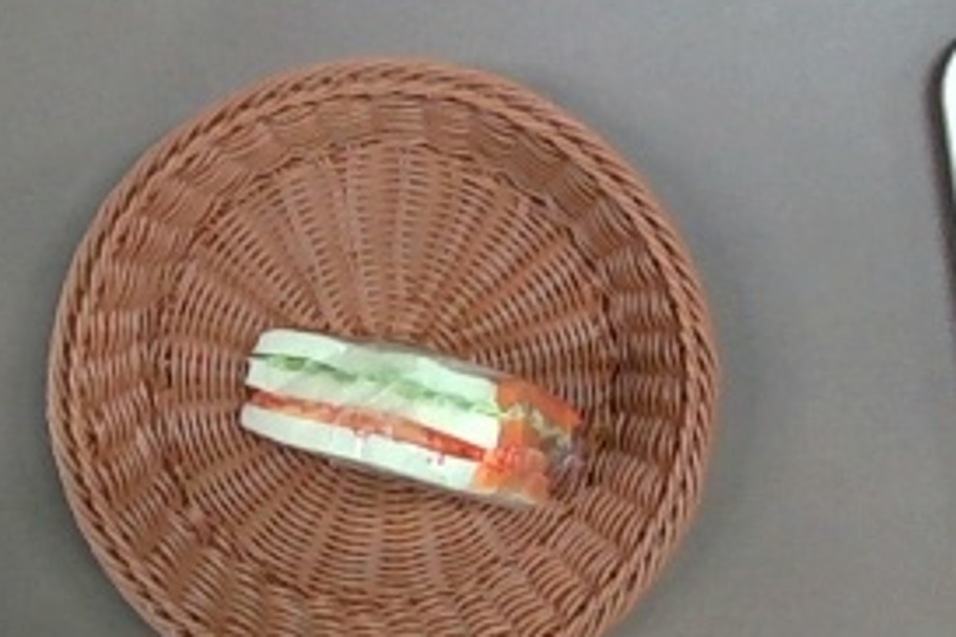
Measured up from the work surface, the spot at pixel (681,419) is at 5.1cm.
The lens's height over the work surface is 64.2cm.
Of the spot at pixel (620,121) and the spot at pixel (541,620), the spot at pixel (541,620) is higher.
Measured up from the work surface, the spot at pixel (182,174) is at 4.7cm.
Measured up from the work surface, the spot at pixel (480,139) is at 3.3cm.
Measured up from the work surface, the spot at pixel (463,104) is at 5.1cm.
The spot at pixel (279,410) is 5.8cm above the work surface.
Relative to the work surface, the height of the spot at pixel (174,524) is 2.4cm.
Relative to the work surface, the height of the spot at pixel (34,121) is 0.0cm.
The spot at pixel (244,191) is 1.6cm above the work surface.
